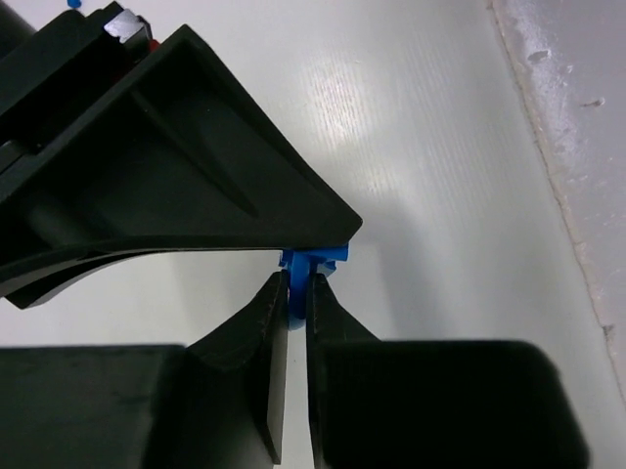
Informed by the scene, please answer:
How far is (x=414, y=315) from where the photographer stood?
1.044ft

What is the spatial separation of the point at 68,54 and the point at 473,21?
0.309 m

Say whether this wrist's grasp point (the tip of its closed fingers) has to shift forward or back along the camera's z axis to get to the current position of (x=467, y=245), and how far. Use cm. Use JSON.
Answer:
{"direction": "forward", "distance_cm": 15.8}

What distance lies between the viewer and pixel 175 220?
0.111 m

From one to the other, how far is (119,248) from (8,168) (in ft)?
0.102

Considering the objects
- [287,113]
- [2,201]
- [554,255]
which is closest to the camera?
[2,201]

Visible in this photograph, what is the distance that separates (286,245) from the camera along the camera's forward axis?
125 mm

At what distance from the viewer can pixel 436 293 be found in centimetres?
31.3

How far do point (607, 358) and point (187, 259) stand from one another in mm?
361

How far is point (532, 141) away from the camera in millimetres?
294

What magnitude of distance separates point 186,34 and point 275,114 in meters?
0.256

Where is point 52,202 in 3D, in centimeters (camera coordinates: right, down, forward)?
(-6.7, -0.8, 9.7)

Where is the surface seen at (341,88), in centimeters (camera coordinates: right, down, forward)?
(2.2, -12.8, 33.5)

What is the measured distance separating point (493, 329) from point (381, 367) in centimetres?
30.2

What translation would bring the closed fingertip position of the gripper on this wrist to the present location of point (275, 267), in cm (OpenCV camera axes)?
(-3.1, 1.1, 20.3)

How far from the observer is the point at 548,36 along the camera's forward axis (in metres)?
0.288

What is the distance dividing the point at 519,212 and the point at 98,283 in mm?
413

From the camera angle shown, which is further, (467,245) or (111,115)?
(467,245)

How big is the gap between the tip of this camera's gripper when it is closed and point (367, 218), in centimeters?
18.9

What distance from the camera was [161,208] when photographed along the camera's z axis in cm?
11.0

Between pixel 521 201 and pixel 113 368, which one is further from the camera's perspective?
pixel 521 201

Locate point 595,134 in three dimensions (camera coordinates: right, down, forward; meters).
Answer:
(0.205, -0.074, 0.280)

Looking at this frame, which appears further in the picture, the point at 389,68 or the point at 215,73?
the point at 389,68

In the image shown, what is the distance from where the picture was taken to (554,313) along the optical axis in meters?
0.290

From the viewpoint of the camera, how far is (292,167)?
0.409 ft

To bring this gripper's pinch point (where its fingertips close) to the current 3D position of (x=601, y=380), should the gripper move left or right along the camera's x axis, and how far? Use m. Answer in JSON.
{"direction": "right", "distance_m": 0.031}

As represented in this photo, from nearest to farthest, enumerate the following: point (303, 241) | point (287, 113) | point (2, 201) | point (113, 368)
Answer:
point (113, 368)
point (2, 201)
point (303, 241)
point (287, 113)
